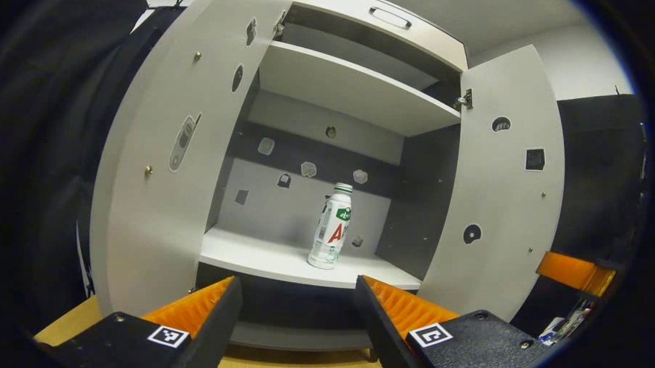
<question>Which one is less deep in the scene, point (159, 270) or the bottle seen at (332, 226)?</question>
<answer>Point (159, 270).</answer>
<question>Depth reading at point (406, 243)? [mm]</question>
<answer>594 millimeters.</answer>
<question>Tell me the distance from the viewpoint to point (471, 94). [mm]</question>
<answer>439 millimeters.</answer>
